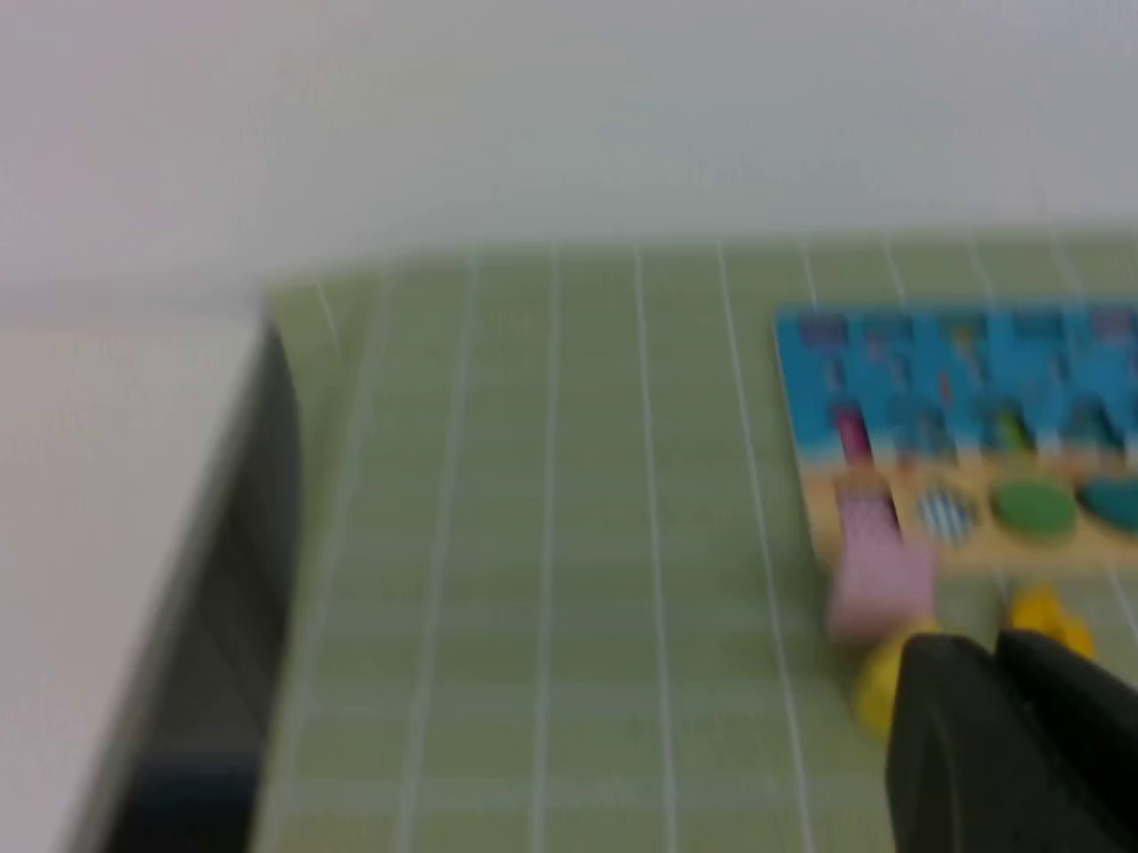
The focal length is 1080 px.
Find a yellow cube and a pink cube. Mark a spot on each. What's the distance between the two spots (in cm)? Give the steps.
Yellow cube: pixel (875, 692), depth ≈ 39.2 cm
Pink cube: pixel (882, 590), depth ≈ 41.8 cm
Gap in the image plane ≈ 3.4 cm
Depth gap = 41.8 − 39.2 = 2.6 cm
Straight-line distance = √(gap in the image plane² + depth gap²) = √(3.4² + 2.6²) = 4.3 cm
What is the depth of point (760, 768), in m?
0.405
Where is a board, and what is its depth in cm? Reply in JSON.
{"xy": [973, 427], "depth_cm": 52.5}
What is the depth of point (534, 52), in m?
0.575
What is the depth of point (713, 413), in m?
0.546
